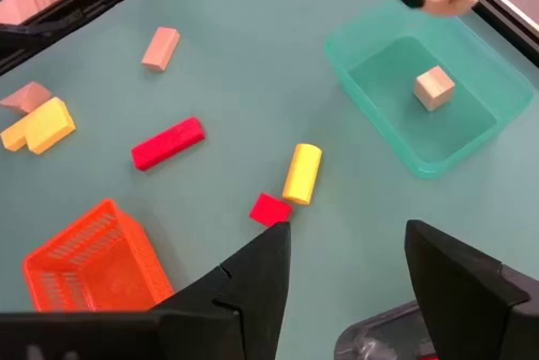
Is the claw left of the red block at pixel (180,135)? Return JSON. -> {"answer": false}
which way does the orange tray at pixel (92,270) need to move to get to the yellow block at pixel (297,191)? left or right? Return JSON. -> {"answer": "right"}
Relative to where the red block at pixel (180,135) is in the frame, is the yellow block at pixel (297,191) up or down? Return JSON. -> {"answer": "down"}
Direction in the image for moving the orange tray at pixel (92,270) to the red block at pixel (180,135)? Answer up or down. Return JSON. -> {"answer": "up"}
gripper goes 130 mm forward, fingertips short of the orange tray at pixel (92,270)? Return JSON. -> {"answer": true}
